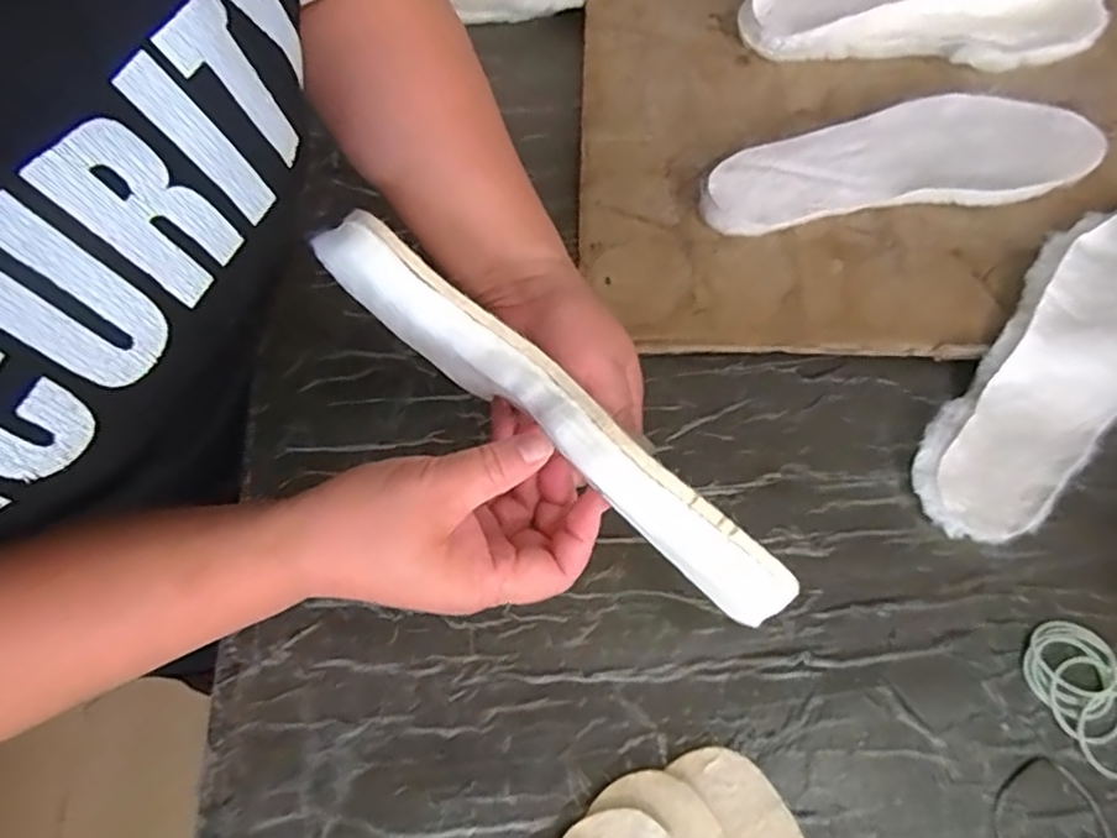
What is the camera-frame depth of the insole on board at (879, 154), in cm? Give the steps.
Opposite edges: (702, 186), (1104, 134)
Actual size parallel to the image plane ≈ 29.8 cm
Apparent size = √((1104 - 702)² + (186 - 134)²) = 405 px
Focal length ≈ 720 px
Depth = focal length · actual size / apparent size = 720 · 29.8 / 405 = 53.0 cm
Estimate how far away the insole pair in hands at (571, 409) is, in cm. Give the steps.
Opposite edges: (333, 229), (784, 610)
Actual size parallel to the image plane ≈ 28.1 cm
Apparent size = √((784 - 333)² + (610 - 229)²) = 590 px
Depth = focal length · actual size / apparent size = 720 · 28.1 / 590 = 34.3 cm
